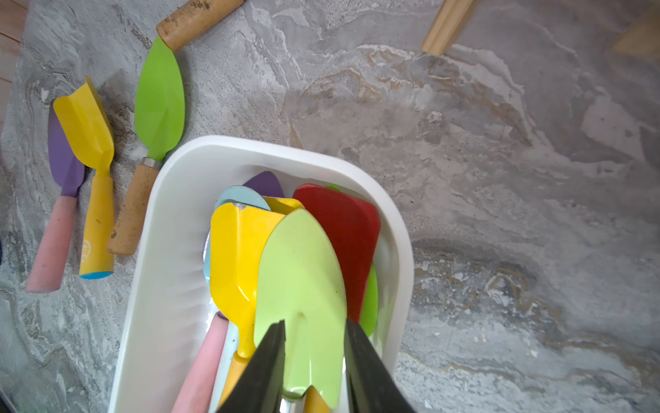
> If a sideways scanning beam hits the light green blade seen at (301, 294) after the purple shovel seen at (67, 169), is it travelling toward the left or right?
right
> If this photo were flipped vertically, which side of the light green blade would the yellow shovel seen at (79, 109) appear on, left or right?
left
> Splitting the photo into two halves along a vertical line through the gripper, is the yellow shovel seen at (79, 109) missing from the right or left part?
right
> A caption banner slides in from one edge of the photo. From which edge, top or bottom, must it come to cover the purple shovel seen at (67, 169) before the light green blade?
top
> Is more or less of the white storage box seen at (170, 304) found on the photo's right half than on its left half?
less
> Is the claim 'the light green blade is nearer the camera than the yellow shovel seen at (79, 109)' true?
yes
